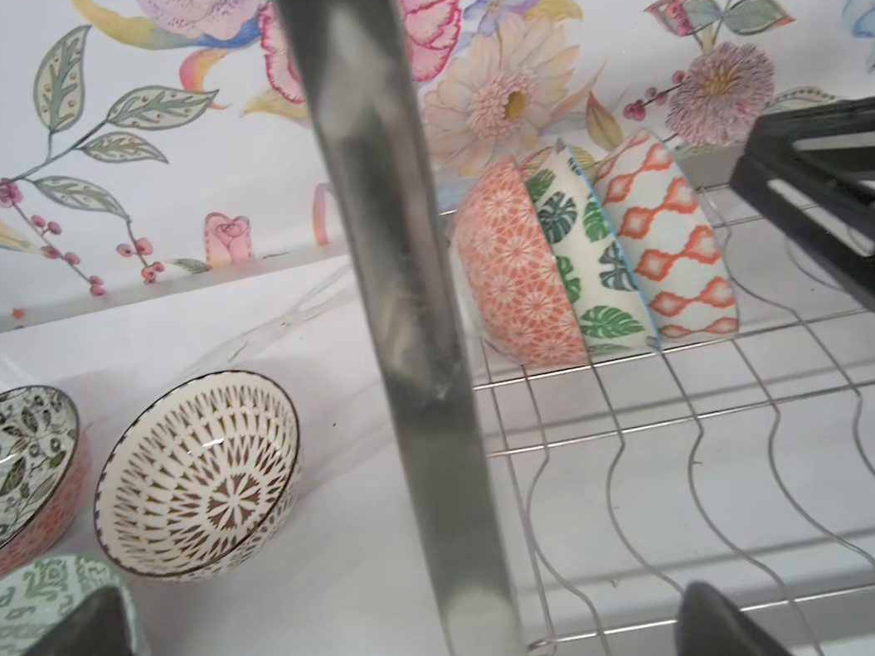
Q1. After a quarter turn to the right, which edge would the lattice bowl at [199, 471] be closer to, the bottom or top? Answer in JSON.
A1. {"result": "top"}

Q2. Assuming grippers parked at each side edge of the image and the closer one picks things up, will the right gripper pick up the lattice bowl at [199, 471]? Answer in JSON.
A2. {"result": "no"}

